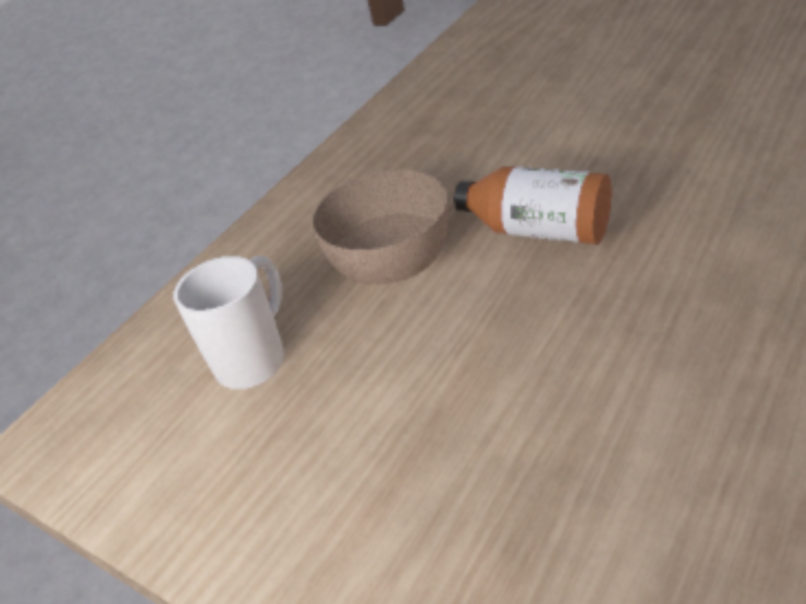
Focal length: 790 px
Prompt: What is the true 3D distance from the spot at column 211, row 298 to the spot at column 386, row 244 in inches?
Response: 7.5

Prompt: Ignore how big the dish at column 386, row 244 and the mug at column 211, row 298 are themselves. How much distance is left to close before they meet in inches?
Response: 2.1

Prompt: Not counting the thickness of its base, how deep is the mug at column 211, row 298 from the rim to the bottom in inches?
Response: 3.5

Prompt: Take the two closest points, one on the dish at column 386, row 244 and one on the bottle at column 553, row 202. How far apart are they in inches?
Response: 0.3

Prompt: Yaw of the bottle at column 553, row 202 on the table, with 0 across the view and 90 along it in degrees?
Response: 25

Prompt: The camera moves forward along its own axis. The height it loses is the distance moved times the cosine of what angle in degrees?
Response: 50

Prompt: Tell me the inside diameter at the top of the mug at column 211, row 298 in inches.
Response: 2.6

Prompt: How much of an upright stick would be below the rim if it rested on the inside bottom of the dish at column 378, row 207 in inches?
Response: 1.8

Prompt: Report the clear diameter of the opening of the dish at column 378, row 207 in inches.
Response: 5.1

